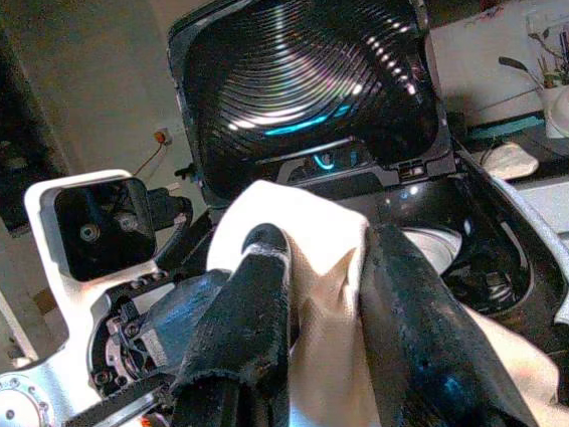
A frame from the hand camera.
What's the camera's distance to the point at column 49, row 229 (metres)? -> Roughly 0.175 m from the viewpoint.
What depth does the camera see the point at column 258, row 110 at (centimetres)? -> Looks like 76.7 cm.
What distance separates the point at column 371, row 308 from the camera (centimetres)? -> That's 7.7 cm.
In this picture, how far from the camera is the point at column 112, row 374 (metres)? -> I'd say 0.174 m.
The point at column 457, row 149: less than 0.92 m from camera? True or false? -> true
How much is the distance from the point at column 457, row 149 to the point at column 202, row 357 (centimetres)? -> About 76.0 cm, straight-line.
